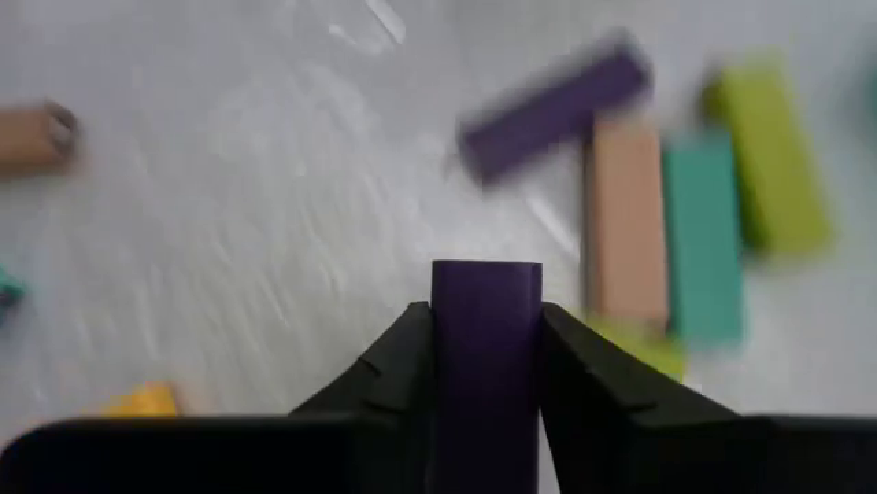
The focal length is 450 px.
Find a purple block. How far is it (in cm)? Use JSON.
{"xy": [552, 117], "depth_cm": 16.8}
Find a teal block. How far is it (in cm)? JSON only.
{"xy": [702, 212], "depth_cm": 15.5}
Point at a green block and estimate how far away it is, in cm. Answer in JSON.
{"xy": [747, 100], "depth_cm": 16.3}
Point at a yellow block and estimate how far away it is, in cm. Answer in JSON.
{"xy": [151, 402], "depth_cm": 16.0}
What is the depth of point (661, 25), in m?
0.188
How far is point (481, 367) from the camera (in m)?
0.091
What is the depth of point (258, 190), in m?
0.185
